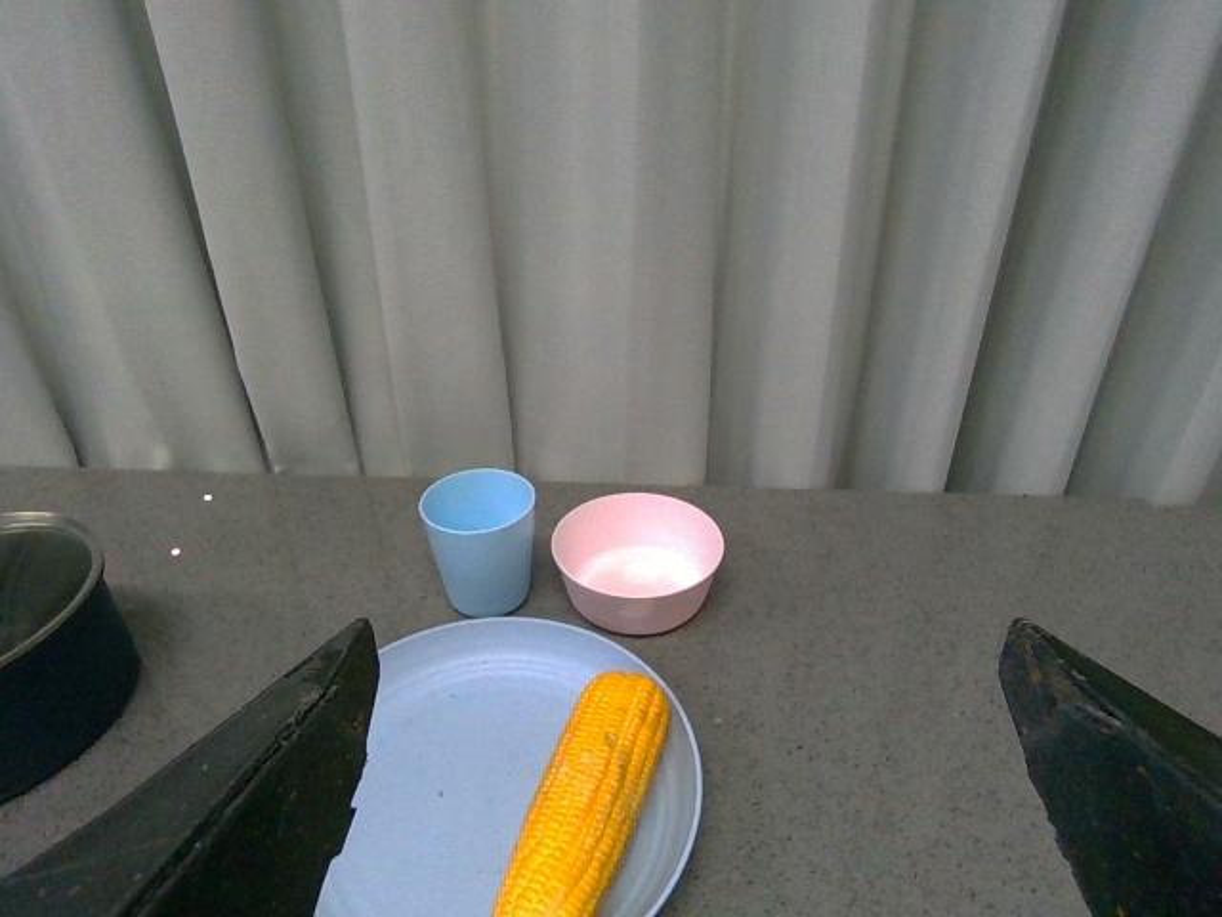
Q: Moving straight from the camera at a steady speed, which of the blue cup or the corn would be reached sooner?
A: the corn
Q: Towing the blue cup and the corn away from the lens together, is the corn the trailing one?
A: yes
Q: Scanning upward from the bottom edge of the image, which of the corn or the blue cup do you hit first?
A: the corn
